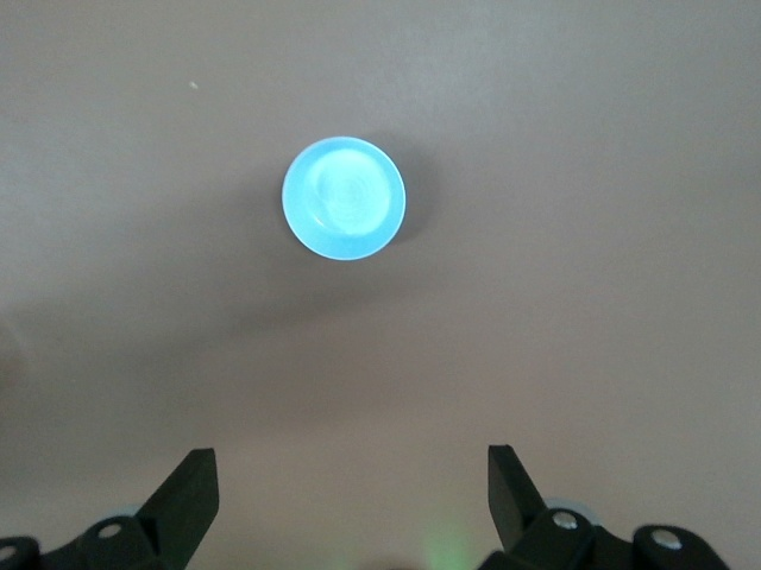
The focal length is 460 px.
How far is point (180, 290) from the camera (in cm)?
52.7
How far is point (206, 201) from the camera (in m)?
0.494
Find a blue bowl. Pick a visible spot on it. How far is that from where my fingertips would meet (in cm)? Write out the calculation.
Where the fingertips would meet: at (353, 454), depth: about 16.4 cm
Blue bowl: at (344, 196), depth: about 48.8 cm
Ahead = object depth - fingertip depth = 48.8 - 16.4 = 32.4 cm
Right of the fingertips: about -3.1 cm
Down from the fingertips: about -15.6 cm
Distance = sqrt(ahead^2 + right^2 + down^2) = sqrt(32.4^2 + (-3.1)^2 + (-15.6)^2) = 36.1 cm
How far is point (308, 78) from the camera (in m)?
0.456
